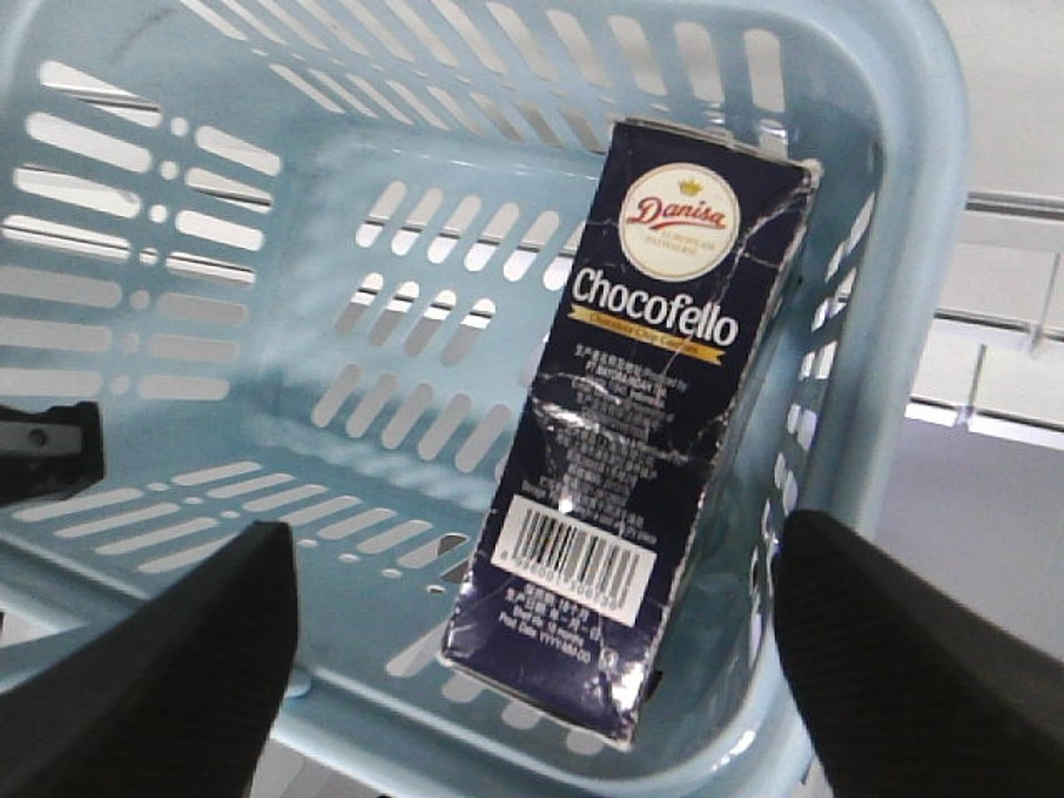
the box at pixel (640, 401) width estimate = 41 millimetres
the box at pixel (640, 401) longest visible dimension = 119 millimetres
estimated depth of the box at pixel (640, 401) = 166 millimetres
